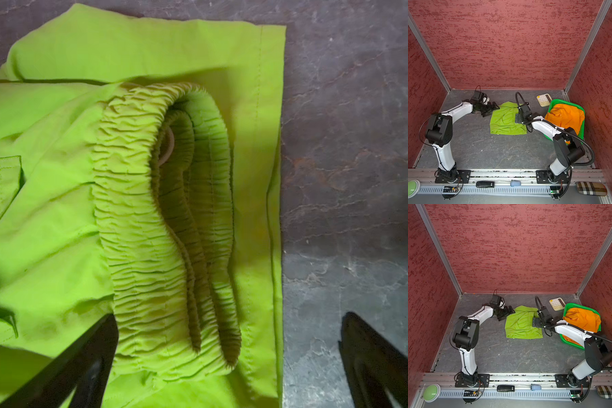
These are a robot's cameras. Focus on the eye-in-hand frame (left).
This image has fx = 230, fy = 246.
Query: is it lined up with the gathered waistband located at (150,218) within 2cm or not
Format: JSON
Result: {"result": false}
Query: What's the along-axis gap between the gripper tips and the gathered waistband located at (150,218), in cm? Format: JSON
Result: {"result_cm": 4.0}
